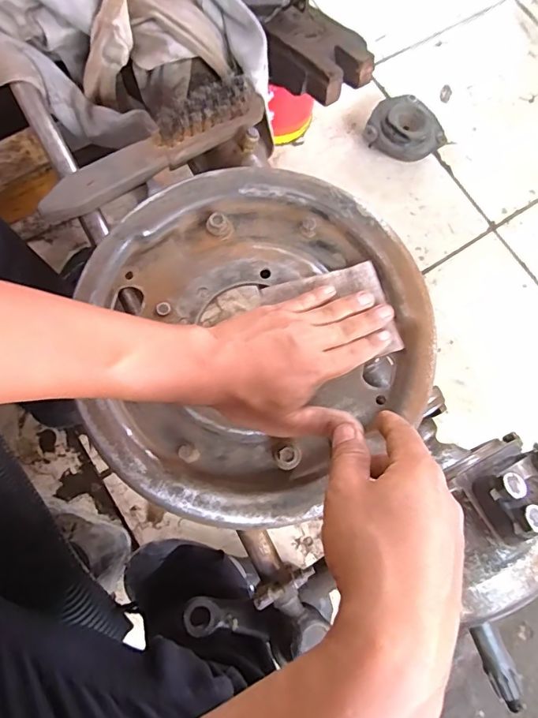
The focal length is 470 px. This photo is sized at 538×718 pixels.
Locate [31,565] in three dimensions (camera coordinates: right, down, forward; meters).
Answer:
(-0.231, 0.200, 0.454)

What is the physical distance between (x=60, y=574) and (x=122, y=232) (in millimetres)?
333

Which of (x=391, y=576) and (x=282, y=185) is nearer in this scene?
(x=391, y=576)

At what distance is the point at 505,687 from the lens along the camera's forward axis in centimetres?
45.9

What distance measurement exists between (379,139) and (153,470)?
716mm

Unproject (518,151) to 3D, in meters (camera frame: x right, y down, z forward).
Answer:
(0.463, -0.385, 0.867)

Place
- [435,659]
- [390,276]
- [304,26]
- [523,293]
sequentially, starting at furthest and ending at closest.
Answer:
1. [523,293]
2. [304,26]
3. [390,276]
4. [435,659]

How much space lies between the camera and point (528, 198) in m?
0.846

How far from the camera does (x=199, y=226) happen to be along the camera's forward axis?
16.57 inches

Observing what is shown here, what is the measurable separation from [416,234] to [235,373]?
0.617 metres

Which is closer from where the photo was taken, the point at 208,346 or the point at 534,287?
the point at 208,346

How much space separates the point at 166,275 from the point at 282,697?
318mm

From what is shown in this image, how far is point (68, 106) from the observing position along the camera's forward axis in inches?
18.88

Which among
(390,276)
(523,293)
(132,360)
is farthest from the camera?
(523,293)

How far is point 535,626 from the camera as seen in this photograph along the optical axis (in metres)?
0.680

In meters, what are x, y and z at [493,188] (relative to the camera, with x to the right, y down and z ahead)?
(0.408, -0.311, 0.851)

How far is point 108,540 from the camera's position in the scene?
586mm

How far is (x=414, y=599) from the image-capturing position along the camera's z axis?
0.195m

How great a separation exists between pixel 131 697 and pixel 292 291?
302 mm

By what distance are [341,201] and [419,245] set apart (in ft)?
1.509

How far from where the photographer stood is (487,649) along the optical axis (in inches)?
17.93

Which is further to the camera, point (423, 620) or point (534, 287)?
point (534, 287)

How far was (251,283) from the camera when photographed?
407 mm
